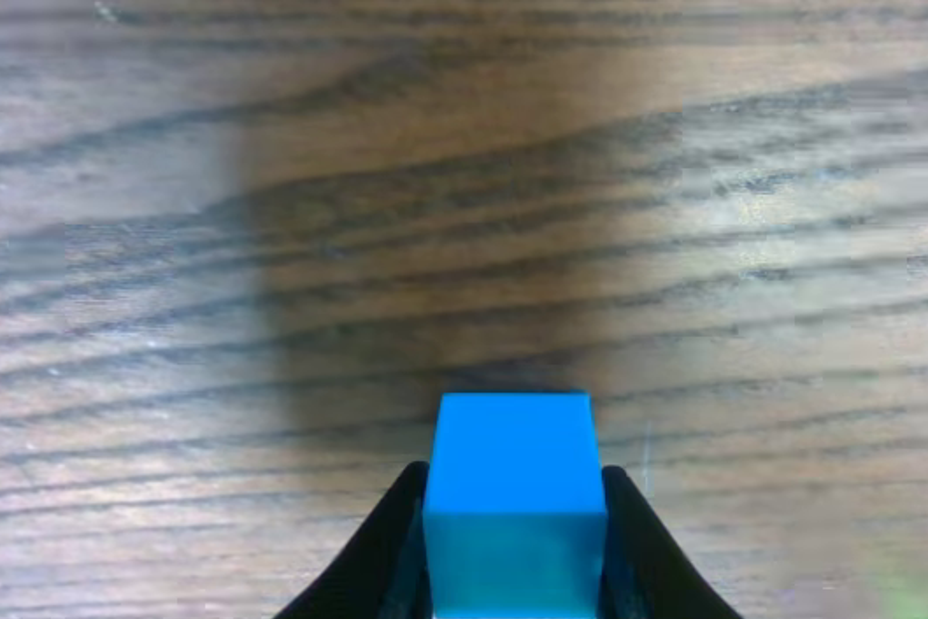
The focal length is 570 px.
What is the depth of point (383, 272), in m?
0.088
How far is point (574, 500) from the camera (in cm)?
7.7
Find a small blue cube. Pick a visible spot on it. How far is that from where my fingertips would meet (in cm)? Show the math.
Where the fingertips would meet: at (517, 492), depth: about 9.8 cm
Small blue cube: at (516, 511), depth: about 7.6 cm
Forward = object depth - fingertip depth = 7.6 - 9.8 = -2.2 cm
Right of the fingertips: about 0.0 cm
Down from the fingertips: about -0.4 cm
Straight-line distance = sqrt(forward^2 + right^2 + down^2) = sqrt((-2.2)^2 + 0.0^2 + (-0.4)^2) = 2.2 cm
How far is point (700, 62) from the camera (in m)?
0.073
